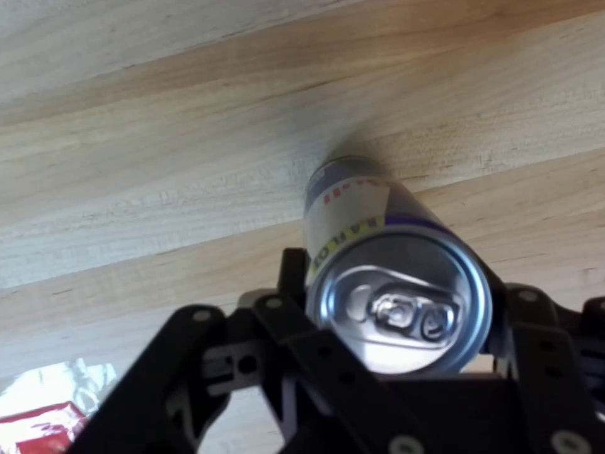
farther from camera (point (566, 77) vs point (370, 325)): point (566, 77)
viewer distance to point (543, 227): 26.0 cm
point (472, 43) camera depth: 23.3 cm
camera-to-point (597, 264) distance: 26.5 cm
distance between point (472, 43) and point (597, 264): 14.3 cm
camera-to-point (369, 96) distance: 24.1 cm
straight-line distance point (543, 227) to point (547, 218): 0.6 cm
